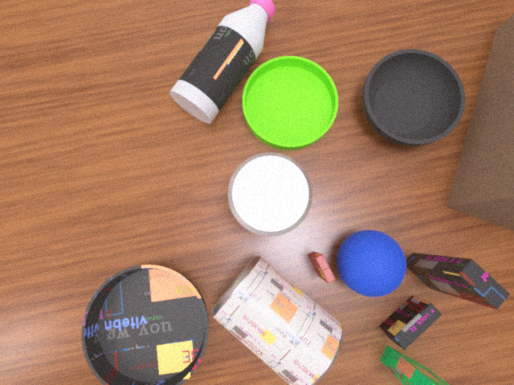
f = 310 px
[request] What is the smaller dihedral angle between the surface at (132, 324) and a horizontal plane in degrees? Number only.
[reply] 0
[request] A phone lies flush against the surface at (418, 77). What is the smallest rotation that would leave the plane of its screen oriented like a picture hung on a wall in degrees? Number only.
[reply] 52
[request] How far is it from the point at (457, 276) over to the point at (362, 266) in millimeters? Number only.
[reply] 74
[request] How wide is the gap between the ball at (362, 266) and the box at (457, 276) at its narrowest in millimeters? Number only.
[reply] 15
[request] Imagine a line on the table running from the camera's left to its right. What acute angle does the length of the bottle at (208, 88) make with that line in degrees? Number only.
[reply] 57
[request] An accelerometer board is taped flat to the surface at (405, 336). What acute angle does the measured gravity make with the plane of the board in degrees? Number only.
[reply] 90
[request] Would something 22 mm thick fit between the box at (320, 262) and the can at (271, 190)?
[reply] Yes.
